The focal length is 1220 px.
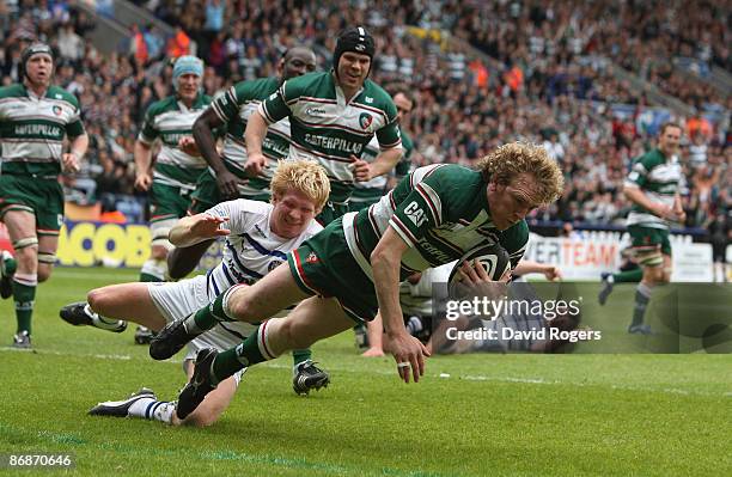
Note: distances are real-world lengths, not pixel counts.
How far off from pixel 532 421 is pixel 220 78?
22995 millimetres

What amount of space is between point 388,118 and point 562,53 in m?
32.2

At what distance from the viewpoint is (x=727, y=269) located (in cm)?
2625

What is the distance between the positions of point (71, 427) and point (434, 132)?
83.5 ft

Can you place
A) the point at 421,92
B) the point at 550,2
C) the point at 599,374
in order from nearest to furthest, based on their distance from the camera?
1. the point at 599,374
2. the point at 421,92
3. the point at 550,2

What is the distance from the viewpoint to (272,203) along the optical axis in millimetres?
7293

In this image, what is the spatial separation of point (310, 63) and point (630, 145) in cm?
2605

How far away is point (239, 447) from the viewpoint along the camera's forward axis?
6.07 meters

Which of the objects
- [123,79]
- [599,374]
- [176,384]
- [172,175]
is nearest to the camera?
[176,384]

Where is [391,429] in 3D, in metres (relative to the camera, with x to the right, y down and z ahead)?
(0.15, 1.09, 6.93)

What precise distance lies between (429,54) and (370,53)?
1088 inches

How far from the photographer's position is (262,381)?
29.7ft

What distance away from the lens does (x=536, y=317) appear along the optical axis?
8.88 m

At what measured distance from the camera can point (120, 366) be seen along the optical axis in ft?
31.5

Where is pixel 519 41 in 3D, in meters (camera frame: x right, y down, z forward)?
(5.14, -6.60, 40.75)

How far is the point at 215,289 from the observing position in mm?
7285

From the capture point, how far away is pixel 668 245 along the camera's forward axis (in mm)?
14734

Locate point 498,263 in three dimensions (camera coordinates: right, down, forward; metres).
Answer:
(0.73, 0.14, 6.75)

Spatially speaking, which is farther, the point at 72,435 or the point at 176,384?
the point at 176,384

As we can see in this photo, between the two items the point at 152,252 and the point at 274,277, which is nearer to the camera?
the point at 274,277

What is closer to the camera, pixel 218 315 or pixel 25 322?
pixel 218 315

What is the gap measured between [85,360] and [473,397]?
3355 mm

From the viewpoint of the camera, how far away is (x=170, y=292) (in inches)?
284
